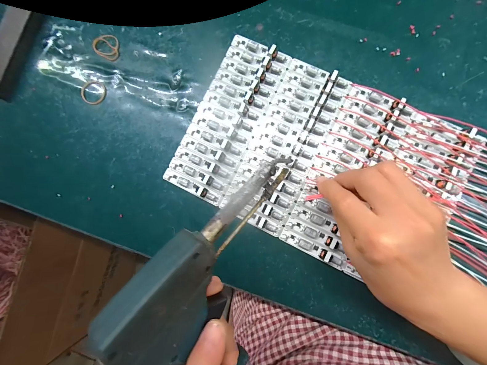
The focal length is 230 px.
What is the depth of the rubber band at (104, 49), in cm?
29.5
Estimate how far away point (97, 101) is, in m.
0.292
